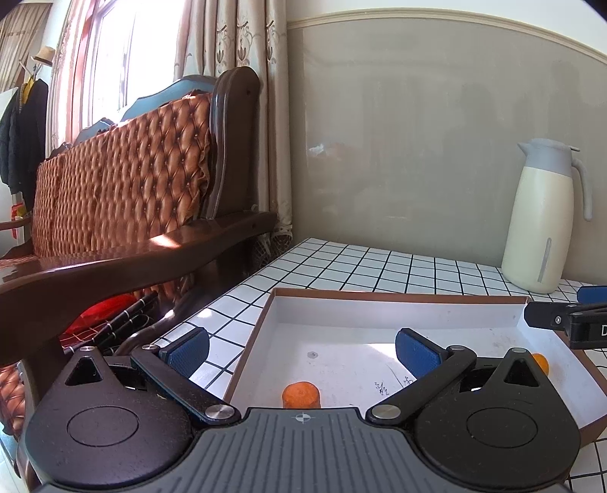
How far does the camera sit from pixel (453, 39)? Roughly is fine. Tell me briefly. From where the picture was taken, pixel (453, 39) is about 40 cm away.
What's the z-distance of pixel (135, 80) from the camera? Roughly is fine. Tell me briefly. In camera coordinates, pixel (135, 80) has a depth of 93 cm.
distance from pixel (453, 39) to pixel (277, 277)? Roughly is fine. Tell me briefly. The Euclidean distance from pixel (453, 39) to pixel (277, 277) measures 61 cm.
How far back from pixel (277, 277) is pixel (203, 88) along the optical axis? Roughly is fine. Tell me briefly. Seen from the camera, pixel (203, 88) lies further off than pixel (277, 277) by about 10 cm.
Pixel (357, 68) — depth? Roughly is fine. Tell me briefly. The estimated depth of pixel (357, 68) from the camera is 51 cm.
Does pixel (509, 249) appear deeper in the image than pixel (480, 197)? no
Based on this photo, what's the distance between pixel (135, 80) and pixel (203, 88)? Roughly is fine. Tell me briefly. The distance separating pixel (135, 80) and pixel (203, 88) is roughly 78 cm.
